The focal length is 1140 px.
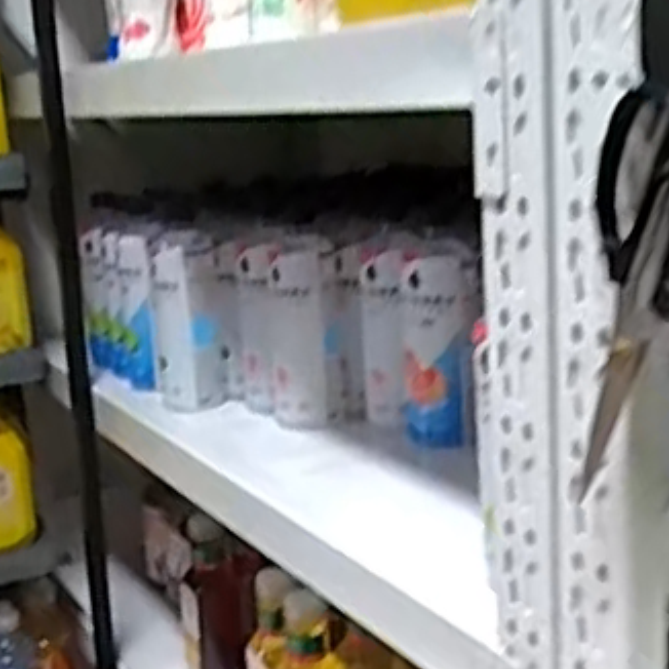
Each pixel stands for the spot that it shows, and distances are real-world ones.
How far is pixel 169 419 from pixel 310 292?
0.883 ft

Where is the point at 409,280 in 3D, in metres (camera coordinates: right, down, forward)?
(0.066, -0.048, 1.021)

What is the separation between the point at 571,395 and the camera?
57.9 centimetres

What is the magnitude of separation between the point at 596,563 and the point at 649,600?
3.1cm

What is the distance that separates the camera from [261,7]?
87.9 centimetres

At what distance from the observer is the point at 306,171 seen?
1.48m

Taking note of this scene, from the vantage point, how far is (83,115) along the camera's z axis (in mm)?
1256

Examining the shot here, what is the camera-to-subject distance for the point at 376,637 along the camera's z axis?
3.893 feet

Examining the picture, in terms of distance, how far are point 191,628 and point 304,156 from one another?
60.8 centimetres

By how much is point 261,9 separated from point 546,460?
45.0 cm

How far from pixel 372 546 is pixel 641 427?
49.2cm

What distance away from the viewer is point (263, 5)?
2.877 feet

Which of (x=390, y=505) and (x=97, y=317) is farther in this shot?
(x=97, y=317)

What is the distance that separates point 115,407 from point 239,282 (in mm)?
295

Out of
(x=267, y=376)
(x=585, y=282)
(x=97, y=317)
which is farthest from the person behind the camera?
(x=97, y=317)

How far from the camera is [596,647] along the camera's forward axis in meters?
0.60

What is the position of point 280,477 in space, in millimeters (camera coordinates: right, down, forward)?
(-53, 138, 1107)

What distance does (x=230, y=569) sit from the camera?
1.35m

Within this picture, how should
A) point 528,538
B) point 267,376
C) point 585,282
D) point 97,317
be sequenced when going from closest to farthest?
point 585,282 < point 528,538 < point 267,376 < point 97,317

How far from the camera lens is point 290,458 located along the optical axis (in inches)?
43.57

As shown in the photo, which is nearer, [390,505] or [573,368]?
[573,368]

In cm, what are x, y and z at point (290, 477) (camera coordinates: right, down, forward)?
(-4.2, 13.6, 108.9)

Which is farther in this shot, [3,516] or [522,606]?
[3,516]
